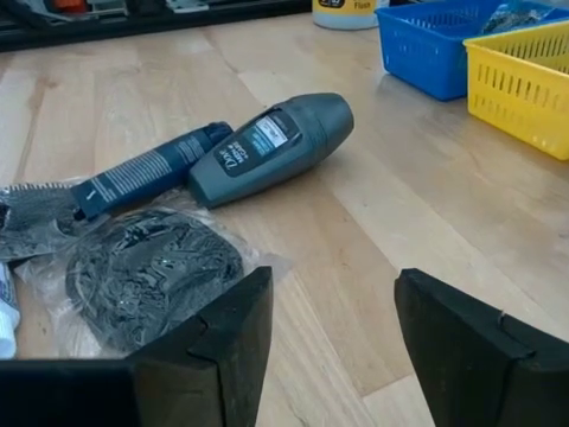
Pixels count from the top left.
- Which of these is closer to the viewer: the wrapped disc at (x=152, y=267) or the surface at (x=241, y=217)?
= wrapped disc at (x=152, y=267)
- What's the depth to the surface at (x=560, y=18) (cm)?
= 34.9
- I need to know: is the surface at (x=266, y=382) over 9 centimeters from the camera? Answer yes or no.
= Yes.
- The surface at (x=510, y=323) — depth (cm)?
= 7.1
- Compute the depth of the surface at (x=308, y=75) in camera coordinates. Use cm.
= 39.6
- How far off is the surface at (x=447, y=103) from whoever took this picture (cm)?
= 33.2
